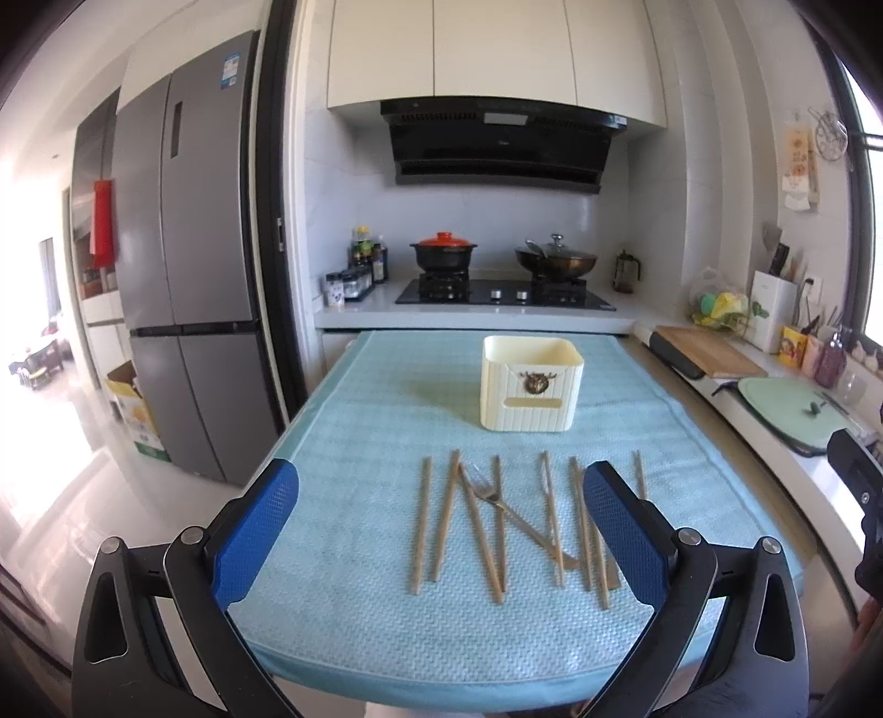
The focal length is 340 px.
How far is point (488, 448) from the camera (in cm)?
51.7
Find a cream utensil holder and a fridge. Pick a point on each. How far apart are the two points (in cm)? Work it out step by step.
Cream utensil holder: pixel (531, 377), depth ≈ 50.8 cm
Fridge: pixel (185, 263), depth ≈ 90.9 cm
Gap across the image ≈ 109.0 cm
Depth gap = 90.9 − 50.8 = 40.1 cm
Distance = √(gap across the image² + depth gap²) = √(109.0² + 40.1²) = 116.1 cm
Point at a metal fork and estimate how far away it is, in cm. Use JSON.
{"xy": [483, 487], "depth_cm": 43.7}
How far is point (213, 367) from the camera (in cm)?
106.1
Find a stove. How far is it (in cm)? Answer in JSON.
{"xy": [434, 288], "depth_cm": 120.1}
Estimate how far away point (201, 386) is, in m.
1.104
